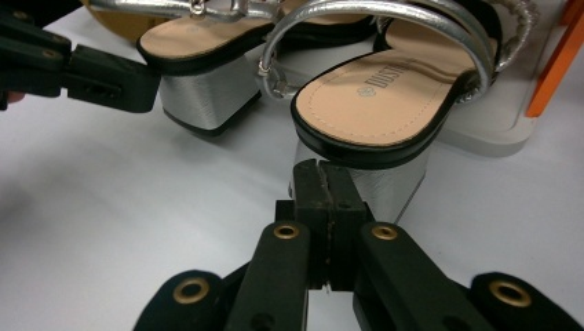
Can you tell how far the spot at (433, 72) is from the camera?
About 13.4 centimetres from the camera.

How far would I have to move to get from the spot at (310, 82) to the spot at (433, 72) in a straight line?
Best guess: 5.6 centimetres.

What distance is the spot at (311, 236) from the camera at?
About 7.4 centimetres from the camera.

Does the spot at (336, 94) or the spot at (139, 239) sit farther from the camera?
The spot at (139, 239) is the farther one.

